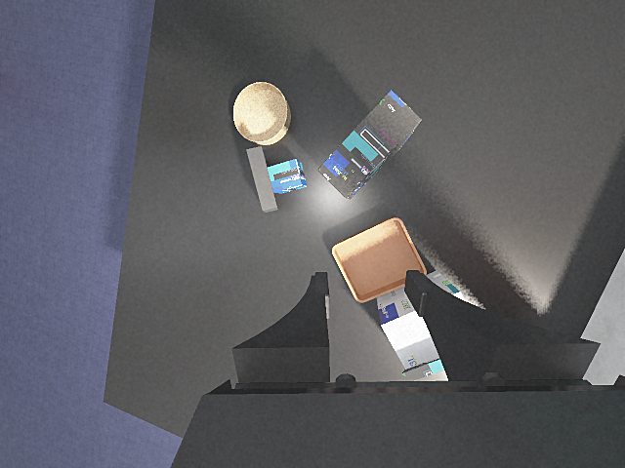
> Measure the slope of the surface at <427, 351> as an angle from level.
0°
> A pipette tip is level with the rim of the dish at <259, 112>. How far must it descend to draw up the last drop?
1.0 in
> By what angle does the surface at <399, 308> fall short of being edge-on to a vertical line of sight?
0°
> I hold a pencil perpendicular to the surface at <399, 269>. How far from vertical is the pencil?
0°
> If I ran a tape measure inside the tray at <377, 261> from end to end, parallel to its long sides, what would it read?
4.7 in
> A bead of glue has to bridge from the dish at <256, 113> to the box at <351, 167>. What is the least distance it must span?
4.6 in
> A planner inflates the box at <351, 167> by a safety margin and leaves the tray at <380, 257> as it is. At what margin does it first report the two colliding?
2.3 in
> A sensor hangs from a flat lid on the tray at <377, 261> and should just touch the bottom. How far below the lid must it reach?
1.0 in
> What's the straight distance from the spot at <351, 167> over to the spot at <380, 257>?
8.2 in
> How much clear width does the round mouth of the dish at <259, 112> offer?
3.8 in
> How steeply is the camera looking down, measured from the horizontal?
77°
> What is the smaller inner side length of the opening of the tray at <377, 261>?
4.1 in
